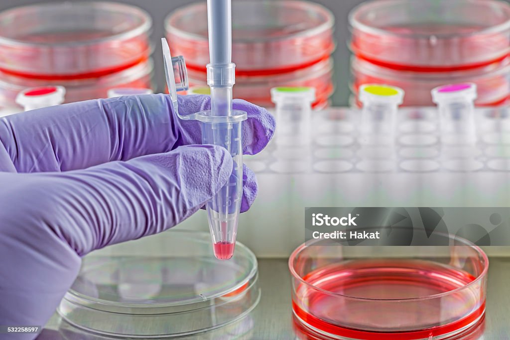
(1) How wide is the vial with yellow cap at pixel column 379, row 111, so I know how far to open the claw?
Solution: 1cm
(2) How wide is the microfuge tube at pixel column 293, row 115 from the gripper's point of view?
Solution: 1cm
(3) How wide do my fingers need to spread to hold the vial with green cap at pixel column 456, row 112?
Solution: 1cm
